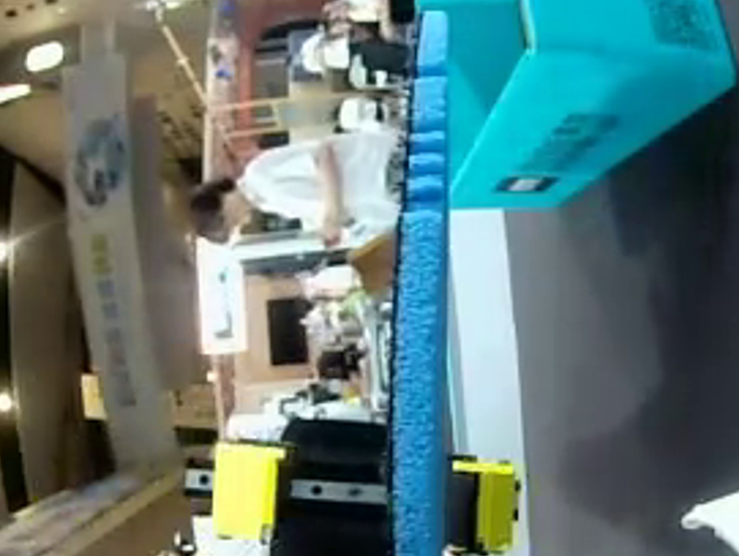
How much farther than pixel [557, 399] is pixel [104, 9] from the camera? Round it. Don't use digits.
Four hundred eighty-six centimetres
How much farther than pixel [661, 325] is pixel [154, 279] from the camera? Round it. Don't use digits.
Six hundred forty-five centimetres
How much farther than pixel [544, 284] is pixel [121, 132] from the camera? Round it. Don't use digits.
Five hundred fifty-nine centimetres
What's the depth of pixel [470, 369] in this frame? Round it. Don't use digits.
One hundred thirty centimetres
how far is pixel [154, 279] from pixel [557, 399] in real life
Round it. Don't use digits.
Six hundred eighty-five centimetres
